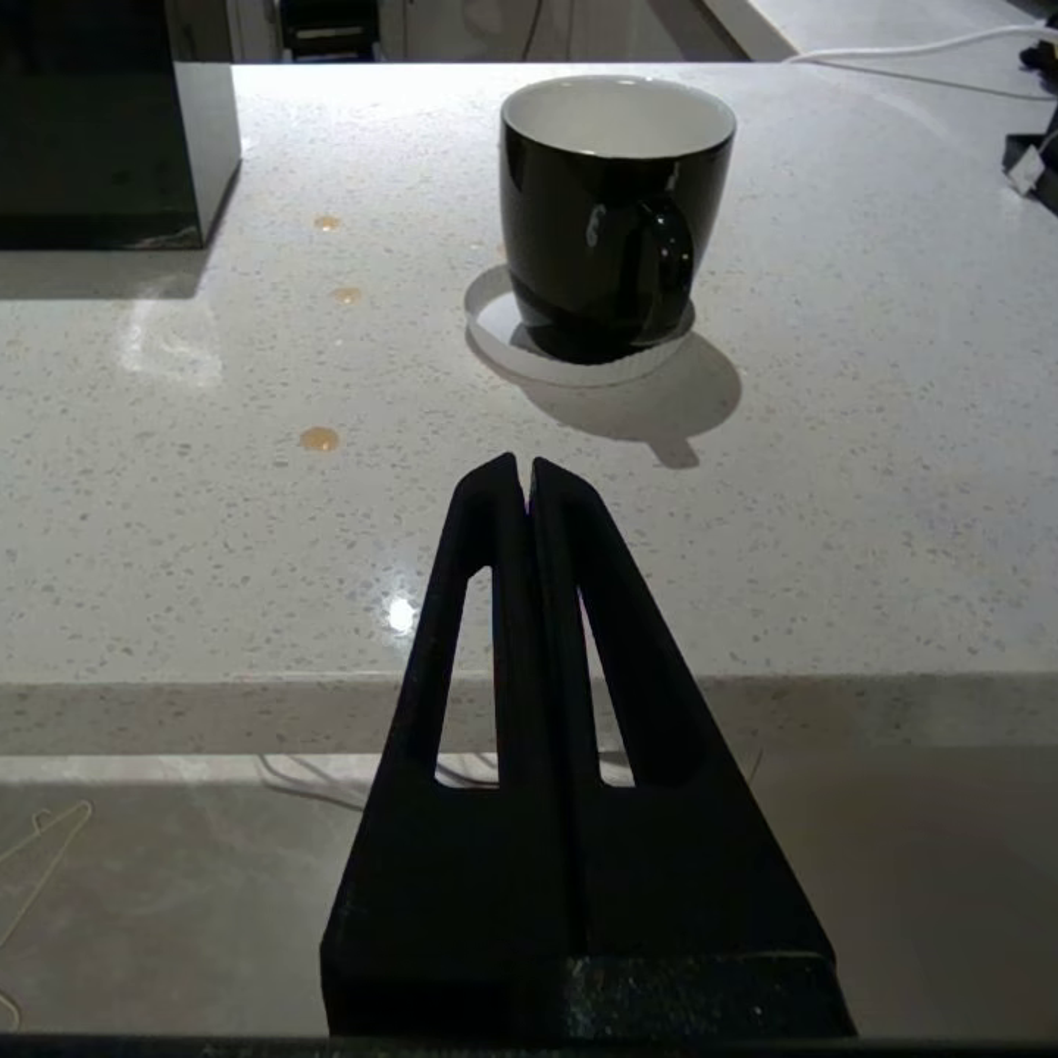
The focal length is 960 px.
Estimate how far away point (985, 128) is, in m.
0.622
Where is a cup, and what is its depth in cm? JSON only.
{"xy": [614, 204], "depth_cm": 34.6}
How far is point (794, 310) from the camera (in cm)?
44.9
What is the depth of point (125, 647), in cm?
30.0
